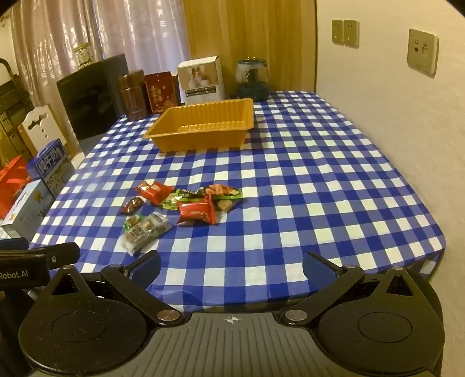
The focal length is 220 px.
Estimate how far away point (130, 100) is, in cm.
70.4
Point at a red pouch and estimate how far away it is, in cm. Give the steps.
Location: (202, 210)
Endpoints: (178, 208), (214, 209)
Span in pixels = sqrt((214 - 178)^2 + (209 - 208)^2) = 36 px
True span ≈ 5.9 cm
Distance from the camera = focal length * true span / span in pixels = 220 * 5.9 / 36 = 36.1 cm
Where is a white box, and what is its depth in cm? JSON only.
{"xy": [200, 77], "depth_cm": 65.4}
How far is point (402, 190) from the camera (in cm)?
35.9
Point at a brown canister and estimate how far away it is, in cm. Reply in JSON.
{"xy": [131, 84], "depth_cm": 66.9}
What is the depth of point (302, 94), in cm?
80.3
